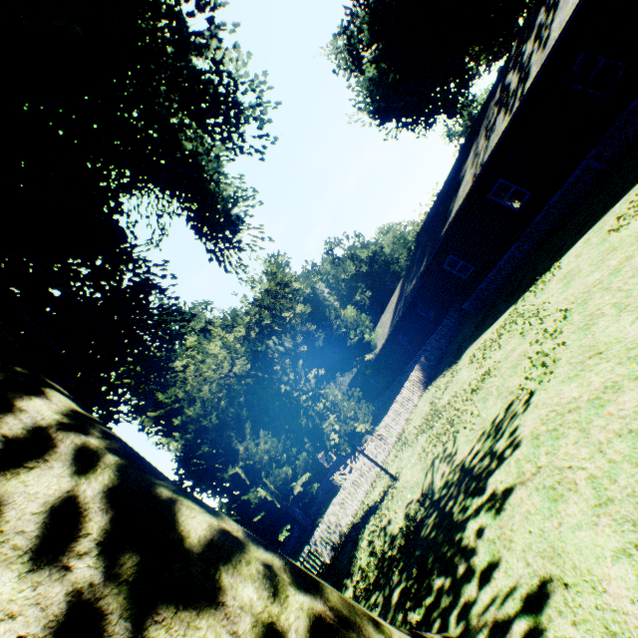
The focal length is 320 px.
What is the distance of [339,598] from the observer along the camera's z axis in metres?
2.45

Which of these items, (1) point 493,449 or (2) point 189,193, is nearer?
(1) point 493,449

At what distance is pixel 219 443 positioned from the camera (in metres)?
29.9

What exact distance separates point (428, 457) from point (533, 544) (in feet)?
23.9

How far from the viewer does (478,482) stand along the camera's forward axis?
709 centimetres

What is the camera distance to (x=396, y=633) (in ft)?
7.82

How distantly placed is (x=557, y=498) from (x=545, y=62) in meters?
14.5

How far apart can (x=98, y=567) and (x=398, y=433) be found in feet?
62.5

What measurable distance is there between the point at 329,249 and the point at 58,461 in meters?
49.4

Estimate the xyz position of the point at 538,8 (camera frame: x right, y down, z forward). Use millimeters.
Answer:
(9636, -13613, 13984)

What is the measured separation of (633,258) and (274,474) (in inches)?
1059

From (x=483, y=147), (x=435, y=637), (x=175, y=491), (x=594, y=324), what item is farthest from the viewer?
(x=483, y=147)

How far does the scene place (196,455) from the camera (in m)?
29.0

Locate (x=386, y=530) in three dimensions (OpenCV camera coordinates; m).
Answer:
(2.38, 7.48, 11.27)

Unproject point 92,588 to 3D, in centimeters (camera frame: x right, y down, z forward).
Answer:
(-133, 158, 187)

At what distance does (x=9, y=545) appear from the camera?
76.1 inches

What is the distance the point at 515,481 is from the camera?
18.8 feet

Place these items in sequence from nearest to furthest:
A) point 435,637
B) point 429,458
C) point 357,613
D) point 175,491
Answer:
point 357,613, point 175,491, point 435,637, point 429,458

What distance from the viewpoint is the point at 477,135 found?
1736cm

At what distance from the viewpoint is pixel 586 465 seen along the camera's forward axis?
4.45 meters

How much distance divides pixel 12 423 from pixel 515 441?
26.0ft

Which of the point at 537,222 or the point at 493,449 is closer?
the point at 493,449

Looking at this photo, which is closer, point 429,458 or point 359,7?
point 429,458
